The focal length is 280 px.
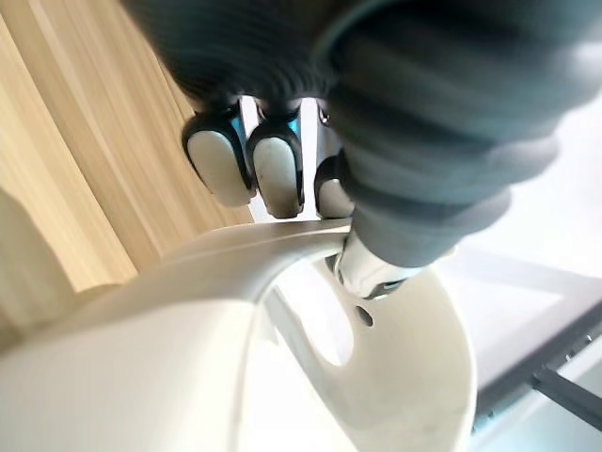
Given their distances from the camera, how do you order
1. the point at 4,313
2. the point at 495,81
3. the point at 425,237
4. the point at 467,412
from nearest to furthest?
the point at 495,81 → the point at 425,237 → the point at 4,313 → the point at 467,412

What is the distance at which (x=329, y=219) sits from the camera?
0.10 meters

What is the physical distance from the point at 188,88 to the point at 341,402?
16.2 cm

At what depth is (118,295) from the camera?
0.334 ft

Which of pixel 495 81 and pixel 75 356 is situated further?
pixel 75 356

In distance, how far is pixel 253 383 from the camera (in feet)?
0.45

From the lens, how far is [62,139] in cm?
11.8

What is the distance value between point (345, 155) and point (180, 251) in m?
0.09

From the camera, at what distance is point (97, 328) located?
0.09 m

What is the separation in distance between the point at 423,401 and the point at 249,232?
111mm

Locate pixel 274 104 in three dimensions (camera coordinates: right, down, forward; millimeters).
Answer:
(-9, -35, 76)

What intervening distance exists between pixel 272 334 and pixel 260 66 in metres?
0.14

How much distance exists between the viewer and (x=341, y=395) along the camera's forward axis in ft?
0.52

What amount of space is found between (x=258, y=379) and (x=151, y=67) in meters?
0.15

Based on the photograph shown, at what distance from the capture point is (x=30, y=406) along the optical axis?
7.4cm

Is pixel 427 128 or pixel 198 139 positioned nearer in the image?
pixel 427 128

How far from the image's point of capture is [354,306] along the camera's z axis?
0.14m

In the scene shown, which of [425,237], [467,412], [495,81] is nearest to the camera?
[495,81]

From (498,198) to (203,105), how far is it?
7.4 centimetres

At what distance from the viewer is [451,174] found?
5.0cm

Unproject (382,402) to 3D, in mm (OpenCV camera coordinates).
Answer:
(38, 86, 144)

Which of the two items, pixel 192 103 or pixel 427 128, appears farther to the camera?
pixel 192 103

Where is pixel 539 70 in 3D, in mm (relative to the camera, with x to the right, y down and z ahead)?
(32, -22, 38)
